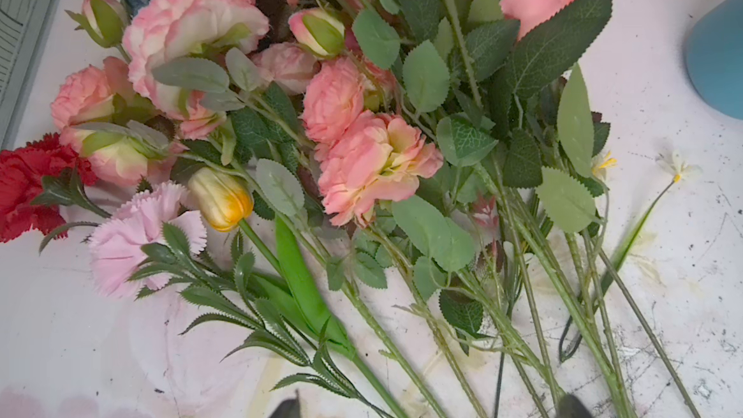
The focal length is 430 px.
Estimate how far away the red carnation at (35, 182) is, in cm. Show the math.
Real size: about 5.3 cm
Endpoints: (22, 147), (53, 230)
Apparent size = sqrt((53 - 22)^2 + (230 - 147)^2) = 89 px
Distance = focal length * real size / apparent size = 430 * 5.3 / 89 = 25.6 cm
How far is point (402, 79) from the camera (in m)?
0.25
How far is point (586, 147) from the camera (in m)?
0.28
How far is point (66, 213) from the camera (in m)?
0.30
